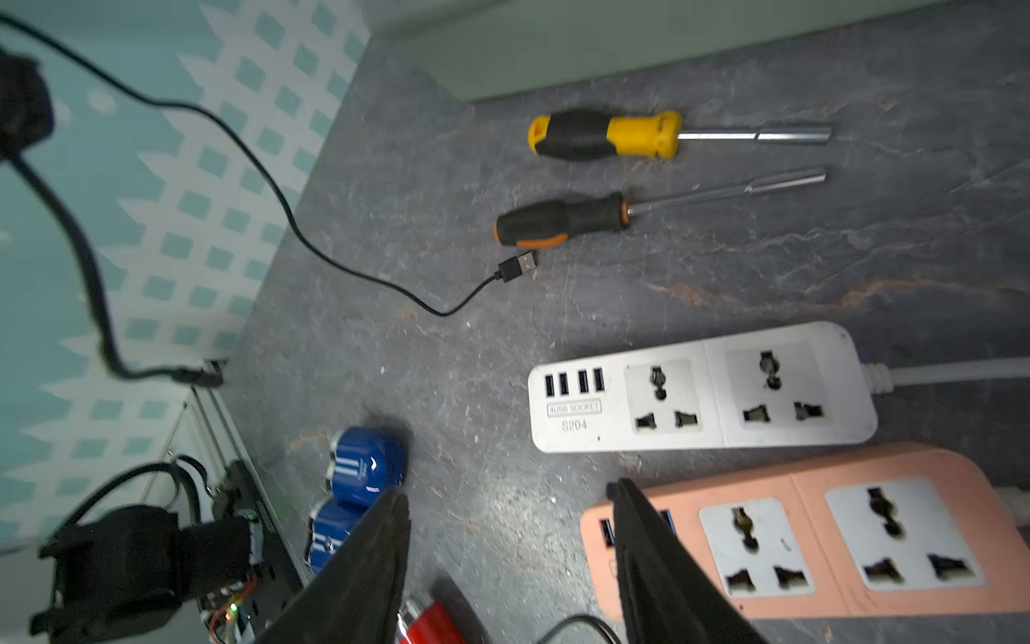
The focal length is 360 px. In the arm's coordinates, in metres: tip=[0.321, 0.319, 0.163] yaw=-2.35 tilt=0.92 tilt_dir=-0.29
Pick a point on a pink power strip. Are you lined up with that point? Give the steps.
Pink power strip: pixel (881, 531)
Spot straight below the gripper: (638, 473)
Error right in the picture: about 0.096 m
Error up in the picture: about -0.013 m
Picture right, in the arm's axes = (cos(yaw), sin(yaw)) = (cos(-2.35), sin(-2.35)) = (-0.703, -0.711)
Picture up, in the arm's axes = (-sin(yaw), cos(yaw)) = (0.711, -0.703)
Move = error right * picture right + error up * picture up = 0.096 * (-0.703, -0.711) + (-0.013) * (0.711, -0.703) = (-0.077, -0.059) m
Goal = tip + move = (0.321, 0.319) + (-0.077, -0.059) = (0.244, 0.260) m
Distance to move = sqrt((-0.077)^2 + (-0.059)^2) = 0.097 m
Lined up (within 0.02 m)? 0.097 >= 0.02, so no
